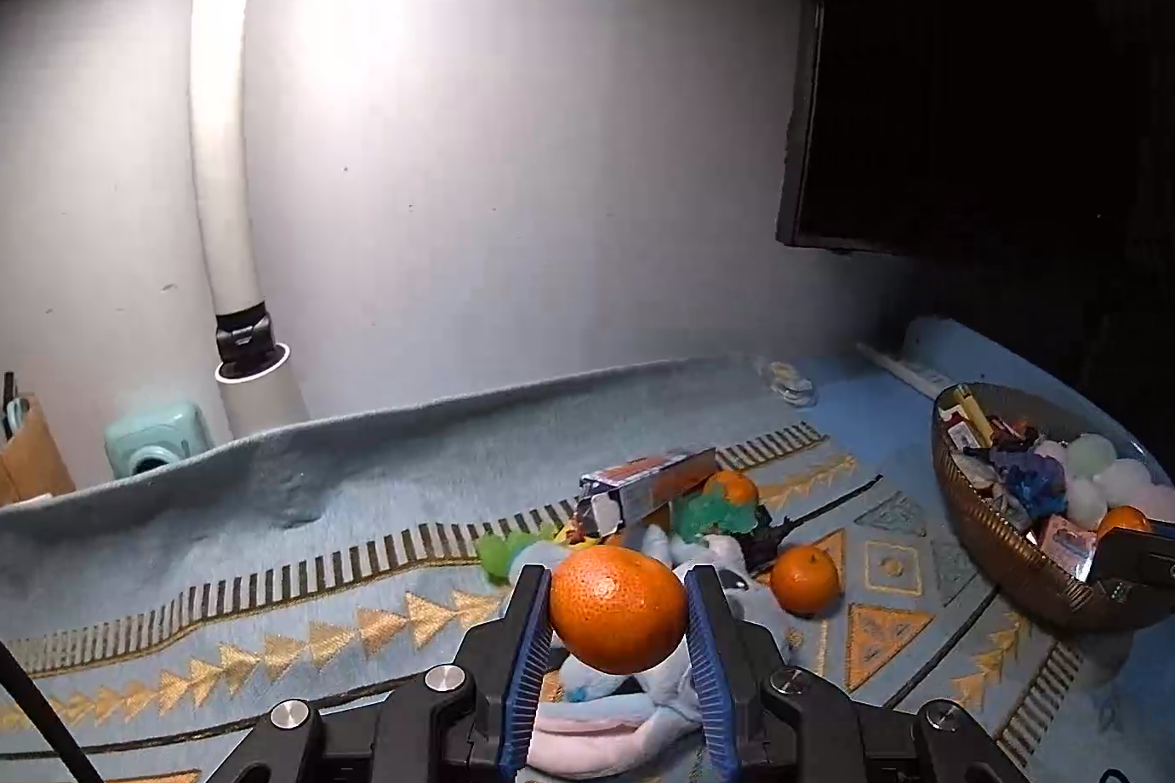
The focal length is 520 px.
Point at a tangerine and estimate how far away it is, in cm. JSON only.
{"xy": [618, 606], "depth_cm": 10.4}
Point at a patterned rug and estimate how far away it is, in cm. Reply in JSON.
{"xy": [305, 560], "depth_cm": 25.1}
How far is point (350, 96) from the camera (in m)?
0.233
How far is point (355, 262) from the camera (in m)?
0.292
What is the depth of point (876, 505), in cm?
35.3
